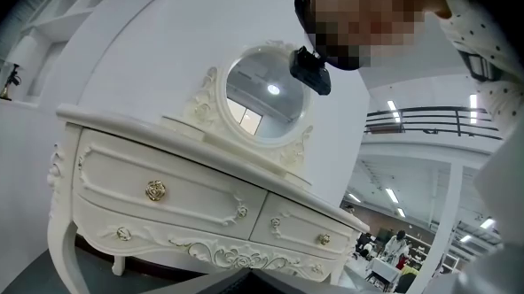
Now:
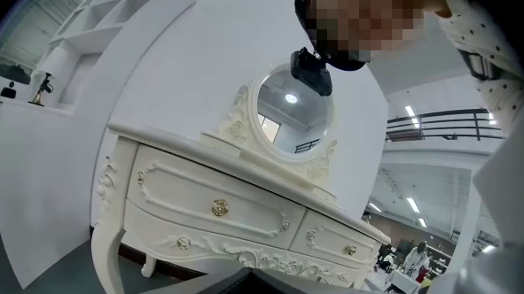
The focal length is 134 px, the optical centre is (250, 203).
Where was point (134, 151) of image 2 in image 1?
[78, 136]
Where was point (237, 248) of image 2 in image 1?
[185, 239]
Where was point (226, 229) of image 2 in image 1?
[170, 217]
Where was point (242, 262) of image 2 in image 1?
[194, 255]
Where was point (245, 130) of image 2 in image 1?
[211, 113]
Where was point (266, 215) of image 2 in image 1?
[217, 200]
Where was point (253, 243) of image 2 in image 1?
[204, 232]
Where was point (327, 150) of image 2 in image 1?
[302, 135]
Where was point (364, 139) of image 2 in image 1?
[342, 127]
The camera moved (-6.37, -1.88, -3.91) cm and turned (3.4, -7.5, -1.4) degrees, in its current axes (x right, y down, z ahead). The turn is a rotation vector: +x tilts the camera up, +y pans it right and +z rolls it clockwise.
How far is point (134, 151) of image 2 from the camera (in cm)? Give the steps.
Same point in image 1: (78, 136)
Lens distortion: too large to triangulate
Depth by eye ≈ 20.7 cm
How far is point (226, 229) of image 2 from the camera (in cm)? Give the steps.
Same point in image 1: (170, 217)
Lens distortion: too large to triangulate
Depth by eye ≈ 27.2 cm
